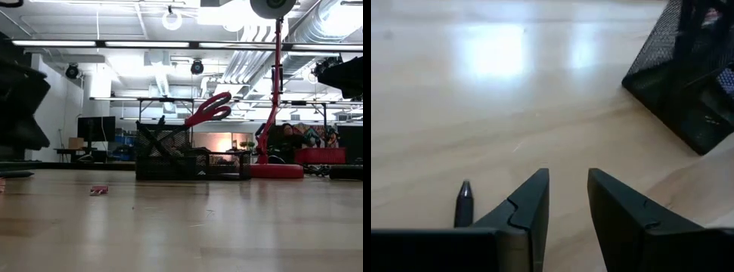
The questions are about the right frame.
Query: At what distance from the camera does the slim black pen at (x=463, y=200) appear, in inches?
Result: 5.6 in
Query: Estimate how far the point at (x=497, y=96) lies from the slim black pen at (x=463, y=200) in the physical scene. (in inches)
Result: 3.9 in
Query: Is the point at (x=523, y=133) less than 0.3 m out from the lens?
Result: Yes
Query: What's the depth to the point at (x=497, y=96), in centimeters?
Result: 21.0 cm
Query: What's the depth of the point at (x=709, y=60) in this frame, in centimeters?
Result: 22.2 cm
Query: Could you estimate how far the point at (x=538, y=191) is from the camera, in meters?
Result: 0.080 m
